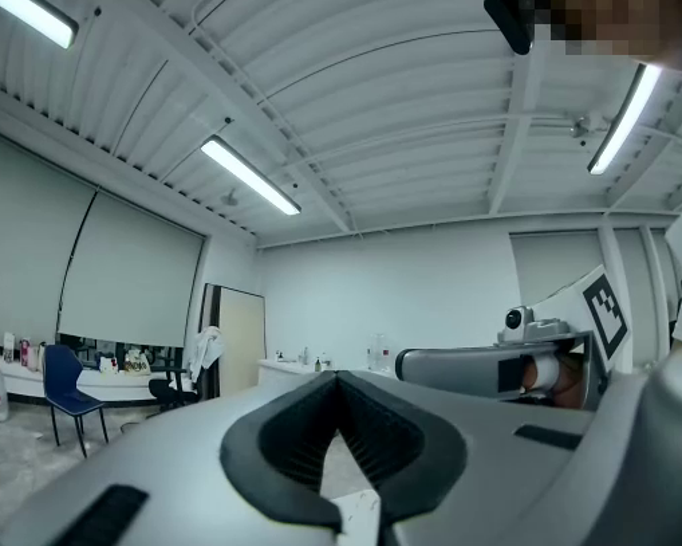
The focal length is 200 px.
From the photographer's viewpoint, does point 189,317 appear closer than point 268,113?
No

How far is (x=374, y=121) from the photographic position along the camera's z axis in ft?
5.016

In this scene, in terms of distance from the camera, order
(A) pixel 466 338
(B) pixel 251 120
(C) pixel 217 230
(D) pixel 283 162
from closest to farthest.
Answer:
(B) pixel 251 120 → (D) pixel 283 162 → (A) pixel 466 338 → (C) pixel 217 230

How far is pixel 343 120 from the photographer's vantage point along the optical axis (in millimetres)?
1532

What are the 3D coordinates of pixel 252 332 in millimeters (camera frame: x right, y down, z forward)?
(-1523, 1023, 3237)

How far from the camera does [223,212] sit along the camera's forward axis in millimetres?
3091

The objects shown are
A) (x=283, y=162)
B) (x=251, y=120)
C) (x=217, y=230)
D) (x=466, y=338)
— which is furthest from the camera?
(x=217, y=230)

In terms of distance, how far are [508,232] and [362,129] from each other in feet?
7.861

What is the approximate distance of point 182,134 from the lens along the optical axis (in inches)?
59.90

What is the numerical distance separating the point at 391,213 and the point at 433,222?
61.8 centimetres

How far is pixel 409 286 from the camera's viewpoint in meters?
2.748

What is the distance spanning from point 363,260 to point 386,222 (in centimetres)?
68.5

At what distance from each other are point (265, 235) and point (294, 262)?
928mm

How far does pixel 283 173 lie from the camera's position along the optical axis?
7.226ft

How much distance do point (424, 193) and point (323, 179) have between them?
51.68 inches

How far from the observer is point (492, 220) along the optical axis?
8.169ft

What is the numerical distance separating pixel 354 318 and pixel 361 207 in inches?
64.43

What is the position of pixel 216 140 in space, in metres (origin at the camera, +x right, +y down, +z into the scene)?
(-0.965, -1.044, 1.255)

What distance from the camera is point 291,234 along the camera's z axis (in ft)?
11.977

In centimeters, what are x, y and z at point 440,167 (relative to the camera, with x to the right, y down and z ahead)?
(110.2, -117.2, 197.2)

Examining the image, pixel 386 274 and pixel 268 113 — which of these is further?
pixel 386 274

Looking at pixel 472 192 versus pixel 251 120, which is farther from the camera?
pixel 472 192

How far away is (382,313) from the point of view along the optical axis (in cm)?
279.4
